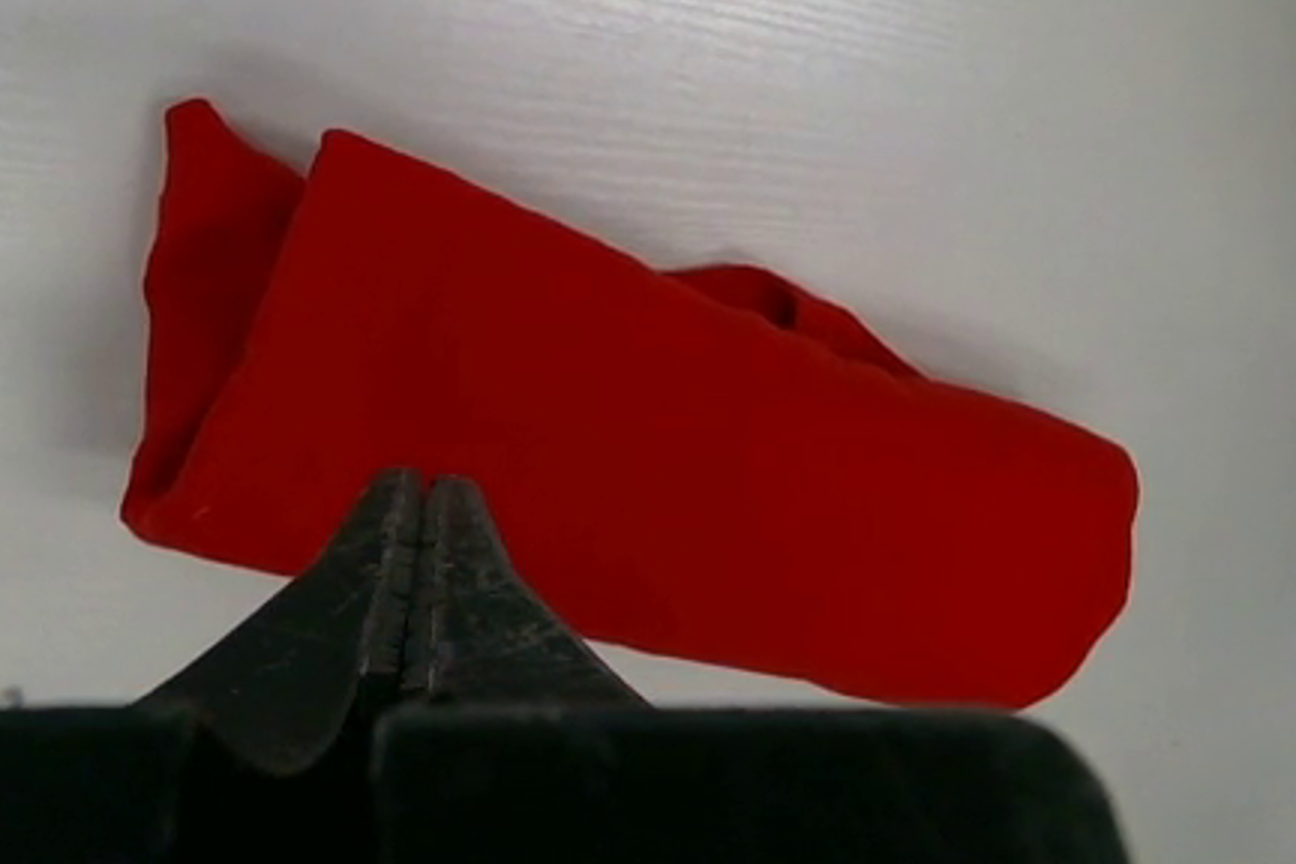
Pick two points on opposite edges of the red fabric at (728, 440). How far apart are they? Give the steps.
Physical size ≈ 24.6 cm
Endpoints: (152, 319), (1129, 525)
Size in pixels = sqrt((1129 - 152)^2 + (525 - 319)^2) = 998 px
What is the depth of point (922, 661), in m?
0.293
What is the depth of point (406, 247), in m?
0.230
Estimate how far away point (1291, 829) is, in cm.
43.7
